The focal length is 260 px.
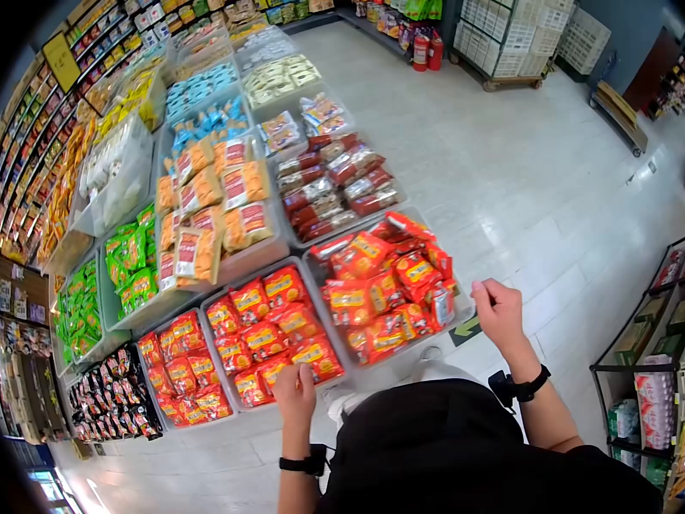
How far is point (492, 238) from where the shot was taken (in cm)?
155.7

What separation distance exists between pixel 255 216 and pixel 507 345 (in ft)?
1.579

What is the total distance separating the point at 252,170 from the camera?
0.489 metres

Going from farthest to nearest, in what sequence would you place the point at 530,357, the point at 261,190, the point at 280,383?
the point at 261,190 → the point at 280,383 → the point at 530,357

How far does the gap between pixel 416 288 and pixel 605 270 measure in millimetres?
2174

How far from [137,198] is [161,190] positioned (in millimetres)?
118

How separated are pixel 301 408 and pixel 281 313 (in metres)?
0.230

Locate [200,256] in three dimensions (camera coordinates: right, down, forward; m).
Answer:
(-0.265, -0.002, 0.440)

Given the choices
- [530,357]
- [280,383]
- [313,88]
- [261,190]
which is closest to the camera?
[530,357]

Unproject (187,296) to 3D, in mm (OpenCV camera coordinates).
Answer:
(-415, 104, 608)

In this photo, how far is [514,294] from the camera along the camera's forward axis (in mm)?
327

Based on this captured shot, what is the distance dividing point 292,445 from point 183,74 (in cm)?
141.3

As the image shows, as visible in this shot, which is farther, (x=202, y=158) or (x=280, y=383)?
(x=202, y=158)

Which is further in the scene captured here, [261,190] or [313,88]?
[313,88]

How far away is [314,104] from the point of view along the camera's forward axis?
32.51 inches

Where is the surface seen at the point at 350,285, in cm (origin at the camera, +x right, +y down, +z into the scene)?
(1.6, 5.9, 54.0)

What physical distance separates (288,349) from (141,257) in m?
0.423

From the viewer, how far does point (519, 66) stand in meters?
1.736

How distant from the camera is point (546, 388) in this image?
28.2 cm

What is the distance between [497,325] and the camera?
326 mm

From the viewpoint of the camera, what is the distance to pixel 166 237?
49.2 cm

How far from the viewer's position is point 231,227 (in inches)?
17.92

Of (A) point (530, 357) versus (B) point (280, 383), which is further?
(B) point (280, 383)
